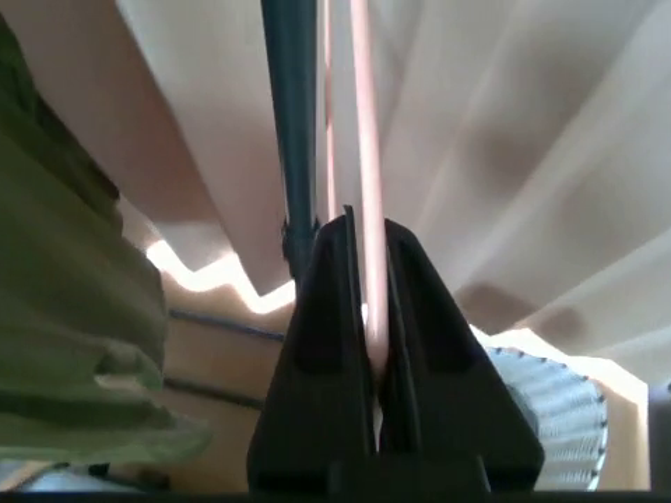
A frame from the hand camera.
Seen from the camera, of pixel (208, 248) and pixel (650, 76) the further one is pixel (208, 248).
Comparing pixel (589, 168) and pixel (201, 471), the more distant object is pixel (201, 471).
The z-distance from the camera to pixel (615, 384) is 109.2 centimetres.
